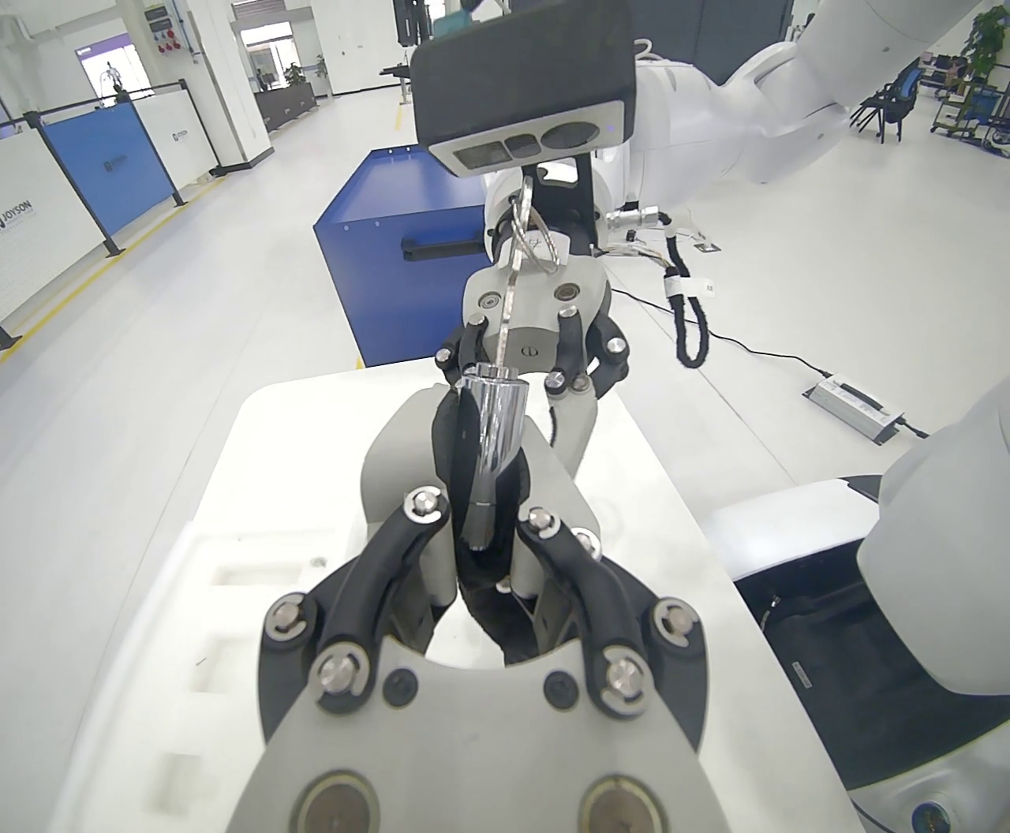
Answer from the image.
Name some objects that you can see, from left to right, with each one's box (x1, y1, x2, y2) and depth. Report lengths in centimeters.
- blue partition panel: [45, 103, 174, 234]; 303.1 cm
- white foam tray: [50, 525, 349, 833]; 27.7 cm
- white partition panel: [135, 90, 217, 189]; 369.1 cm
- blue metal cabinet: [314, 147, 489, 366]; 60.1 cm
- silver power adapter: [803, 375, 903, 445]; 119.9 cm

